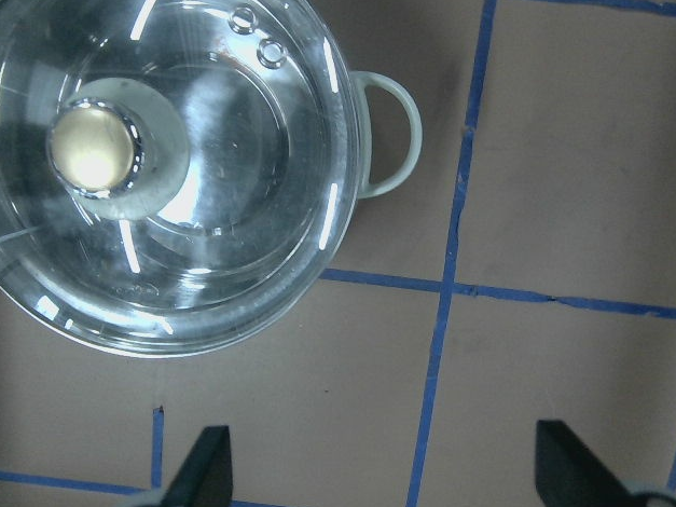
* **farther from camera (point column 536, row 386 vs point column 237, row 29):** point column 536, row 386
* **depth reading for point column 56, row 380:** 0.464 meters
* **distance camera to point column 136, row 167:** 0.229 meters
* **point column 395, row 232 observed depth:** 0.423 meters
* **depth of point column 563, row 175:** 0.407 meters
